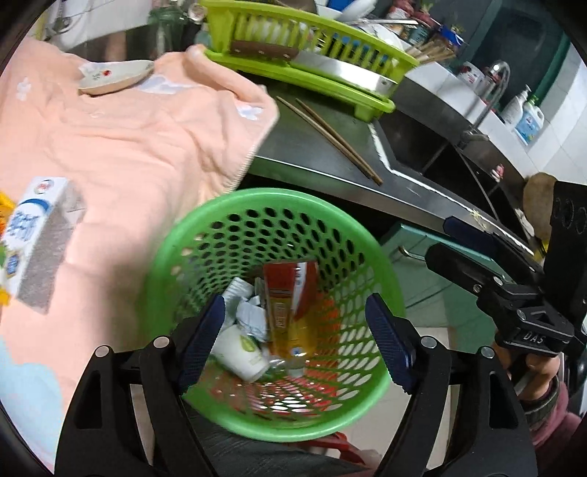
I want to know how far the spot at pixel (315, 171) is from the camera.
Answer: Around 268 millimeters
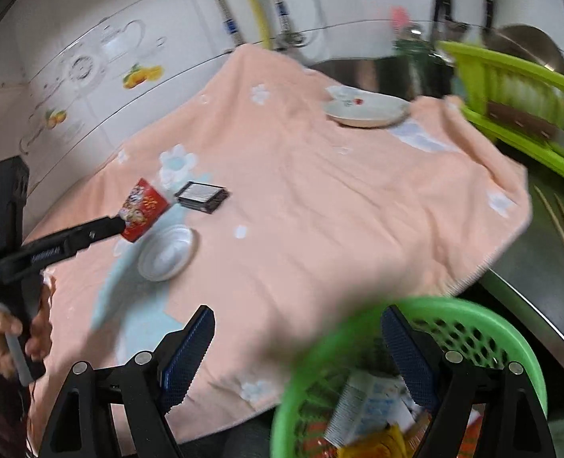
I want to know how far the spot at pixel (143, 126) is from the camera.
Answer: Around 490 millimeters
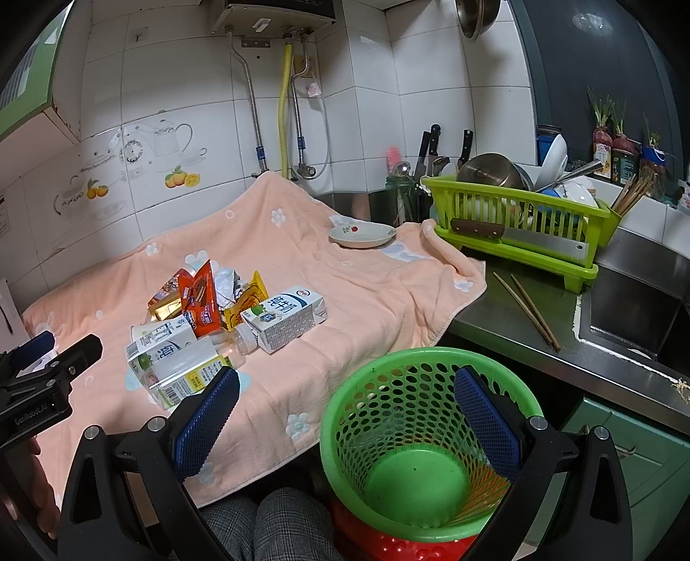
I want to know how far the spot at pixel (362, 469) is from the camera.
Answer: Around 376 millimeters
